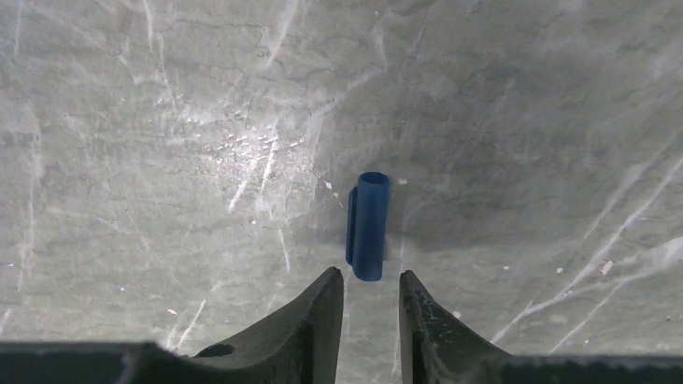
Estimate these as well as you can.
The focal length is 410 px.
1. From the fingertips, how far forward (along the gripper axis) is the blue cap? Report lengths in inches. Format: JSON
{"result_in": 0.5}
2. Would the tool's pointing direction hit within 0.88 inches of the blue cap? Format: JSON
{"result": true}
